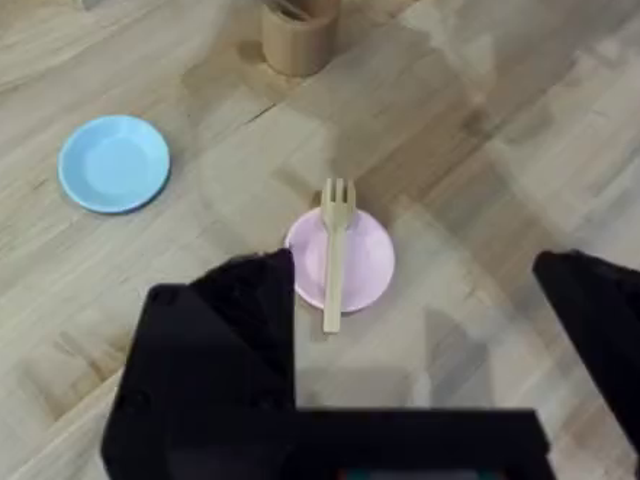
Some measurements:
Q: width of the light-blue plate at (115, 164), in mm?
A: 80 millimeters
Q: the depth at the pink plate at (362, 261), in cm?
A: 37.9 centimeters
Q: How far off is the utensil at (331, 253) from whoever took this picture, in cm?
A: 37.6 centimeters
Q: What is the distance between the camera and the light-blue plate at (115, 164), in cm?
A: 39.3 centimeters
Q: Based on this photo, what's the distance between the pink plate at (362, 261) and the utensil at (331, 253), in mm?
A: 23 millimeters
